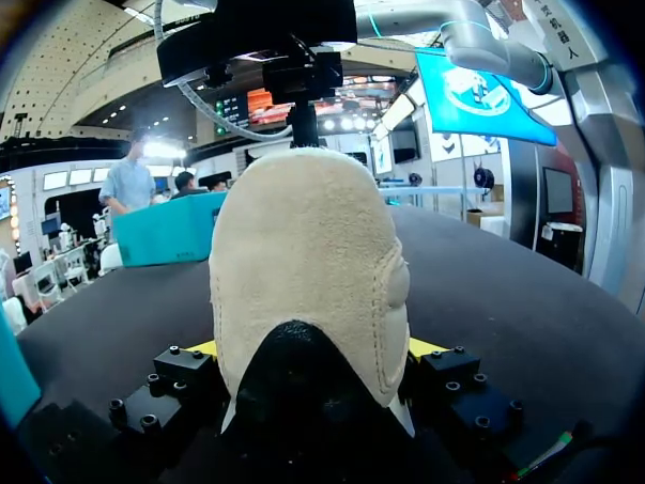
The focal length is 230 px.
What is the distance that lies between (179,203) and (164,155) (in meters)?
6.690

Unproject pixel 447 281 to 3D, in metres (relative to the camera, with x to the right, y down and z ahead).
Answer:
(0.149, 0.046, 0.237)

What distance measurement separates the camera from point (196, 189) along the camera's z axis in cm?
176.8

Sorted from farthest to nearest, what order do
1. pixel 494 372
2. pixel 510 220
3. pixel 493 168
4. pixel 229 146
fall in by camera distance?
1. pixel 229 146
2. pixel 493 168
3. pixel 510 220
4. pixel 494 372

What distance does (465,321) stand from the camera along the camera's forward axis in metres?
0.159

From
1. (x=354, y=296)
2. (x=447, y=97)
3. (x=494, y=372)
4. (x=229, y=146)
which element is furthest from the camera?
(x=229, y=146)

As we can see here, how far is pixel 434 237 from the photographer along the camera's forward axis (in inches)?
16.65

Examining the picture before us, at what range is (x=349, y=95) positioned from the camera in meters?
5.015

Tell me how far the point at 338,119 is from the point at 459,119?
5094 mm

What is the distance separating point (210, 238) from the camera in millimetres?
468

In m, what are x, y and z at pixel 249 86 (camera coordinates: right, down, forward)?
(-1.933, -4.255, 4.834)

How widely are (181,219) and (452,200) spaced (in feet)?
14.525

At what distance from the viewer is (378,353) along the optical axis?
0.062m

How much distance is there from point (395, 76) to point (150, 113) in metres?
6.675

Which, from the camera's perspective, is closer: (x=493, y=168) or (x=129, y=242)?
(x=129, y=242)

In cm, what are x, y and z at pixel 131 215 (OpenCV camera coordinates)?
(-46.4, -7.1, 40.2)

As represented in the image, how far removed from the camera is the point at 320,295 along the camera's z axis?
63 mm

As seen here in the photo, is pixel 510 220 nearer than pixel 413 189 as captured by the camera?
Yes

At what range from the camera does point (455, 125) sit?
43.41 inches

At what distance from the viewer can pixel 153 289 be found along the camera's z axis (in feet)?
0.966

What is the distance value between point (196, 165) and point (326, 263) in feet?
23.664

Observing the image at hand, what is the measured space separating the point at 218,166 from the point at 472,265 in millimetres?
6967

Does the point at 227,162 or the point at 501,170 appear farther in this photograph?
the point at 227,162
